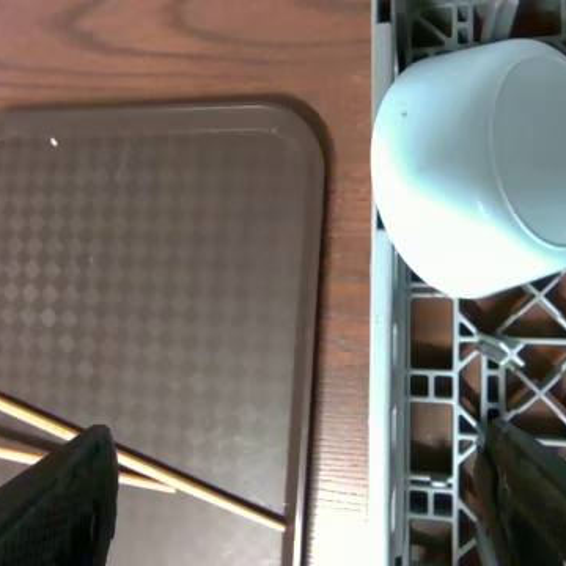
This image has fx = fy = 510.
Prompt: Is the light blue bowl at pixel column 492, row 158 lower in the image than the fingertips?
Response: No.

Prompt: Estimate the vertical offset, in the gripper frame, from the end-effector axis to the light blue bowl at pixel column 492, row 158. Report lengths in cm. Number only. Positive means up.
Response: 3.3

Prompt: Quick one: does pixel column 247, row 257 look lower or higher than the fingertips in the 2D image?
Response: Higher.

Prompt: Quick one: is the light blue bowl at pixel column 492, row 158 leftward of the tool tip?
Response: No.

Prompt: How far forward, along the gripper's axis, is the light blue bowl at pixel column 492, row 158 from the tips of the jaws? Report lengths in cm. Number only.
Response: 12.6

